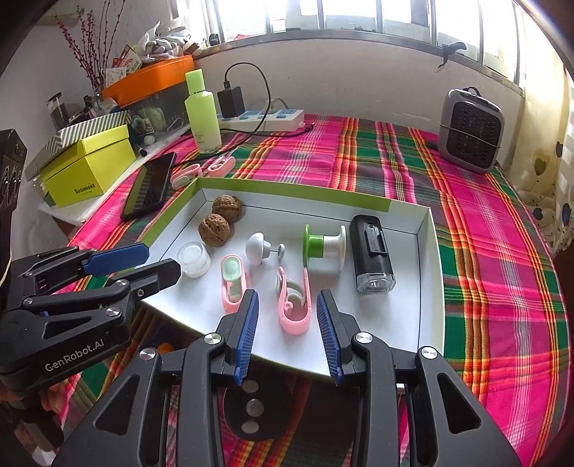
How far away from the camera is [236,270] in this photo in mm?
155

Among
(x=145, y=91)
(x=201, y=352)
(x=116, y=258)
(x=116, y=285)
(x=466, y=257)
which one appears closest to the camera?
(x=201, y=352)

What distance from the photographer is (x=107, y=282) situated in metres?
0.092

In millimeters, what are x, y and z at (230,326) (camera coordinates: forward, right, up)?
(87, -23, -36)

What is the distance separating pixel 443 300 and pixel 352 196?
0.115 m

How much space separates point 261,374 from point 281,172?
0.766ft

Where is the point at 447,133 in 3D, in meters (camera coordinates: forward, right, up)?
(0.253, 0.262, 0.174)

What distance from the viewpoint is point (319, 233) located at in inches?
7.95

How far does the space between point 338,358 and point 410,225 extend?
15.8 cm

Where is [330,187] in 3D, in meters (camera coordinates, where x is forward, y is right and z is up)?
(0.248, 0.053, 0.062)

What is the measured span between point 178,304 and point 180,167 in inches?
10.35

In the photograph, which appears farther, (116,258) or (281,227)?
(281,227)

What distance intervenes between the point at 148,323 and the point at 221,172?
0.209 m

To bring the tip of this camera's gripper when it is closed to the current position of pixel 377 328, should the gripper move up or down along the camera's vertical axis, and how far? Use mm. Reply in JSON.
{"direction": "down", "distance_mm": 25}

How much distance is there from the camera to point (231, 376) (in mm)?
64

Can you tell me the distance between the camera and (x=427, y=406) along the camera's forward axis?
0.042 metres

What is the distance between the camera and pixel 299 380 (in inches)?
4.75

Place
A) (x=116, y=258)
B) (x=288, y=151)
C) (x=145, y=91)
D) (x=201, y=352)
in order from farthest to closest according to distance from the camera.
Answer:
(x=145, y=91) > (x=288, y=151) > (x=116, y=258) > (x=201, y=352)

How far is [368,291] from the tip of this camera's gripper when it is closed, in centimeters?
6.4

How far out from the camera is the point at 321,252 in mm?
160

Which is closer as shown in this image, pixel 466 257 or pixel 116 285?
pixel 116 285

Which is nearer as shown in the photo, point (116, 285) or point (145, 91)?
point (116, 285)

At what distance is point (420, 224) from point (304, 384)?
0.165m

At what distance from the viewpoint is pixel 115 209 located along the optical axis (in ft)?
0.929

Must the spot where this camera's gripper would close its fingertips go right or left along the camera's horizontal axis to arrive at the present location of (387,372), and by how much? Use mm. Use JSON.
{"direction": "right", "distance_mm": 32}

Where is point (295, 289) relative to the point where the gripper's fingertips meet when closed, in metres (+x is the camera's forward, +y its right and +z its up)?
(0.025, 0.006, 0.002)

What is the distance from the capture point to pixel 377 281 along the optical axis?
0.143m
